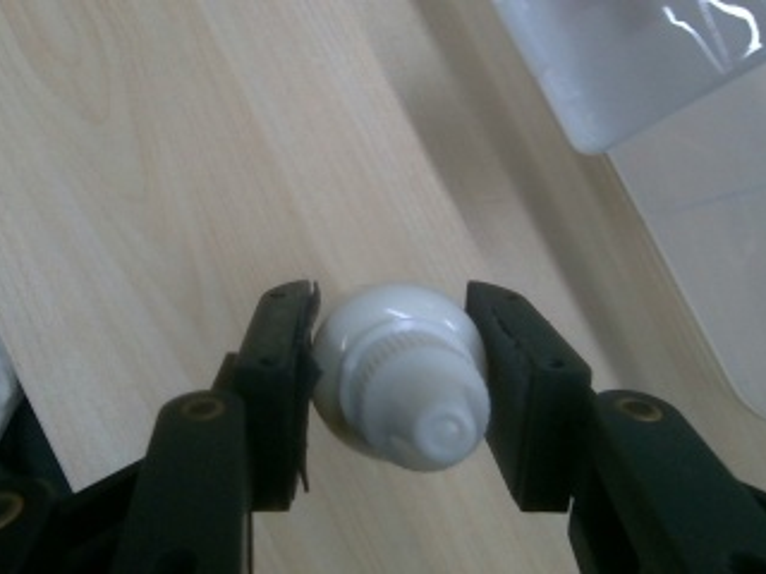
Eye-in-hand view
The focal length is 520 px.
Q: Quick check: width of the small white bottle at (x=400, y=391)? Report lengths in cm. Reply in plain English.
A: 2.6 centimetres
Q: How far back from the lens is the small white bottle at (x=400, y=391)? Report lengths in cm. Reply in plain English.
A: Depth: 7.5 centimetres.
